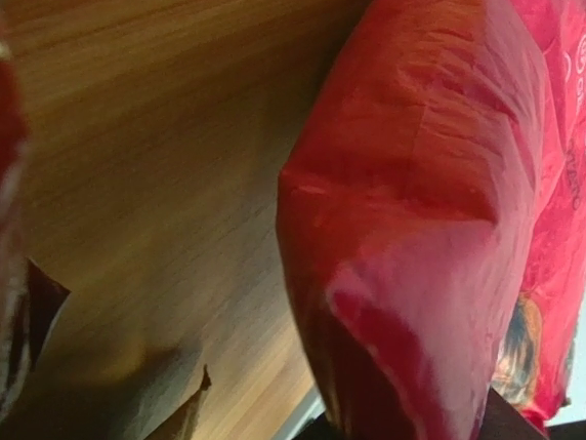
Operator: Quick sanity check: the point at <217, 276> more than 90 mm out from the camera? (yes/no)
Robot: Yes.
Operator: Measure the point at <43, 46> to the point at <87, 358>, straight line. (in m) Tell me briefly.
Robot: The distance separating the point at <43, 46> and the point at <87, 358> is roughly 0.057 m.
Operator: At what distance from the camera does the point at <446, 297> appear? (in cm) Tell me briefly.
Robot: The z-distance from the camera to the point at <446, 297> is 8.0 cm.
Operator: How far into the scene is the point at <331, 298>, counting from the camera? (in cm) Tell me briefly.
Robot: From the viewpoint of this photo, the point at <331, 298> is 7.6 cm away.
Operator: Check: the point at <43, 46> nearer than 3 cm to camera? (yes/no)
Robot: No.
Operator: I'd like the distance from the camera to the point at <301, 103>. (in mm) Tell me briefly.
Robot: The depth of the point at <301, 103> is 133 mm.
